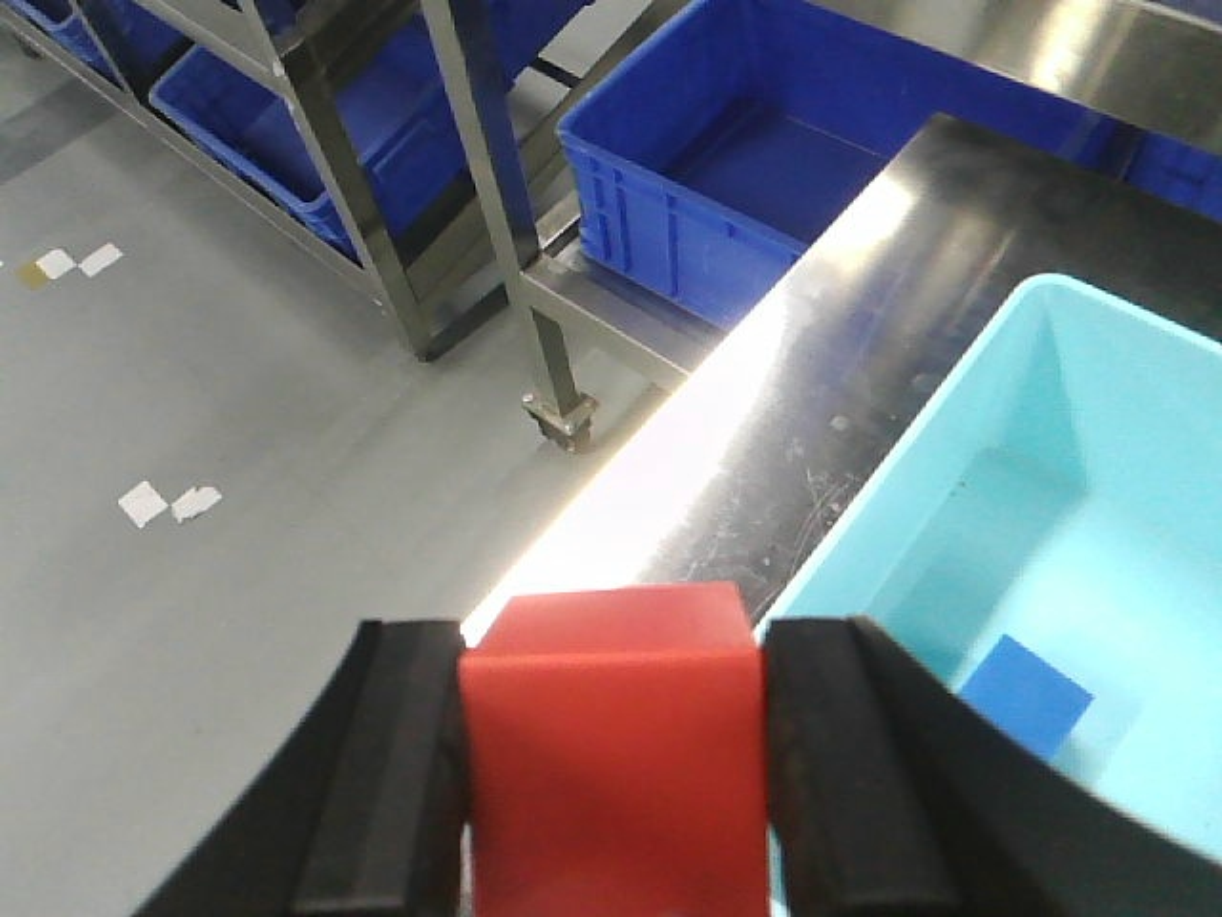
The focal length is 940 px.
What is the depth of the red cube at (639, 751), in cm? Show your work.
Physical size ≈ 3.2 cm
Endpoints: (470, 755), (762, 749)
Size in pixels = √((762 − 470)² + (755 − 749)²) = 292 px
Distance = focal length × physical size ÷ size in pixels = 940 × 3.2 ÷ 292 = 10.3 cm
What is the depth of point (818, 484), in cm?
42.2
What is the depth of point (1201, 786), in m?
0.336
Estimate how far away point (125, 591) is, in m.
1.337
